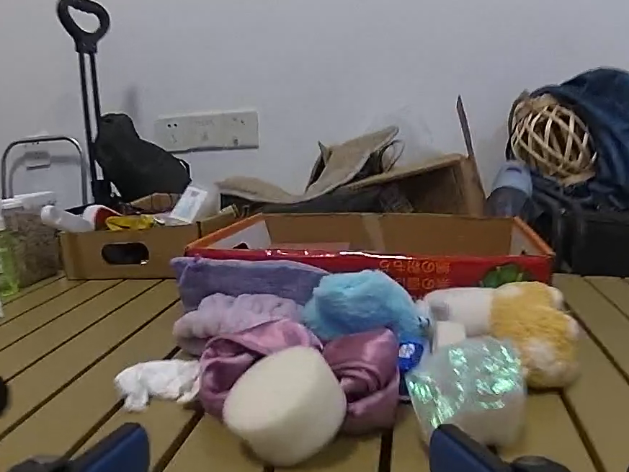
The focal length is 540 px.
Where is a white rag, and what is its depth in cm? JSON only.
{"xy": [153, 384], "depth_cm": 35.2}
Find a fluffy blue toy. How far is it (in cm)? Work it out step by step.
Position in the image: (359, 308)
Edge pixels: (312, 290), (428, 337)
Size in the image = sqrt((428 - 312)**2 + (337 - 290)**2) = 125 px
Physical size ~ 9.1 cm
Depth = focal length * physical size / size in the image = 540 * 9.1 / 125 = 39.3 cm
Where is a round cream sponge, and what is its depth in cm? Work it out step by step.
Position in the image: (285, 414)
Edge pixels: (245, 445), (330, 368)
Size in the image = sqrt((330 - 245)**2 + (445 - 368)**2) = 115 px
Physical size ~ 5.9 cm
Depth = focal length * physical size / size in the image = 540 * 5.9 / 115 = 27.7 cm
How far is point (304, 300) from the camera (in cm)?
40.9
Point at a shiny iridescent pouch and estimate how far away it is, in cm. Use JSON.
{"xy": [471, 380], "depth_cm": 26.3}
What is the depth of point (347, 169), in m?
0.831
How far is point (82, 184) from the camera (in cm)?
128.0
